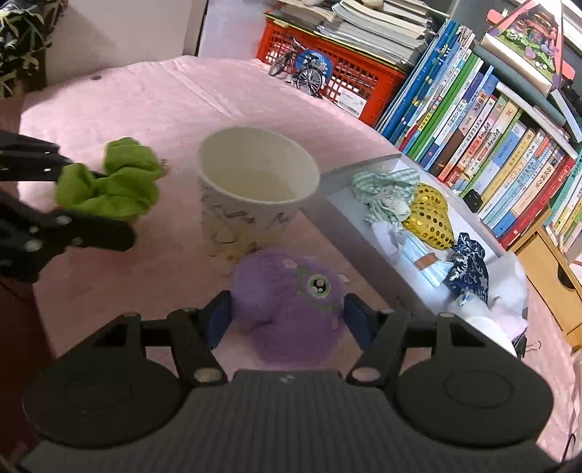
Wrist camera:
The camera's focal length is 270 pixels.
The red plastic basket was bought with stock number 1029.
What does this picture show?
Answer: A black gripper is around a purple plush toy on a pink-covered table, with a white cup, a grey tray of small cloth items, a row of books and a red basket nearby, and another black gripper holding something green at the left.
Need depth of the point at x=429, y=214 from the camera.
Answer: Approx. 29.0 cm.
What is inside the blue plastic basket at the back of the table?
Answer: The plastic basket at the back is red, not blue, and it has papers or magazines stacked on it.
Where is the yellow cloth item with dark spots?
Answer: In the grey tray
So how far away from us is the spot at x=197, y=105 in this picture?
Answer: Approx. 35.3 cm.
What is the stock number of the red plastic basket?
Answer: The red plastic basket's stock number is 1029.
